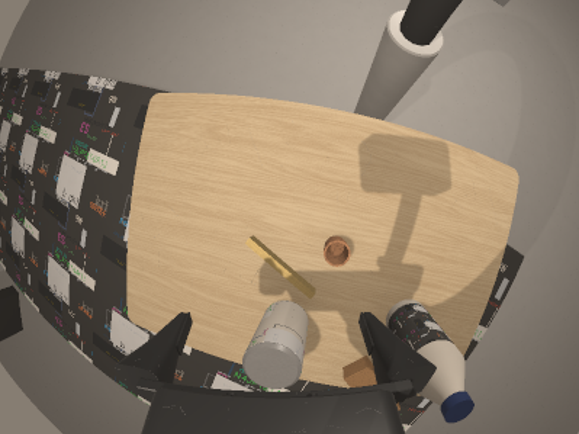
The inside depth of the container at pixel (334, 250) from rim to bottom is 4 cm.
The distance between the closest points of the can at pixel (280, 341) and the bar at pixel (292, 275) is 2 cm.
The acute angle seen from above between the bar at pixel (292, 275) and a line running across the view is 40 deg.
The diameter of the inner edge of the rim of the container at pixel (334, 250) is 3 cm.
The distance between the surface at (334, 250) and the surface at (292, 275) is 7 cm.
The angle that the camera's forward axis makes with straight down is 9 deg.
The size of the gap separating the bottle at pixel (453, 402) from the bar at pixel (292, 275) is 11 cm.
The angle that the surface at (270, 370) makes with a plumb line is 90 deg.
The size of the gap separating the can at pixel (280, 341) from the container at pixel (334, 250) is 8 cm.
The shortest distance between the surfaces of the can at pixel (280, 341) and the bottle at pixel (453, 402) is 12 cm.
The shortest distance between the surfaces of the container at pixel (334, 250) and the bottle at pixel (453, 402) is 11 cm.
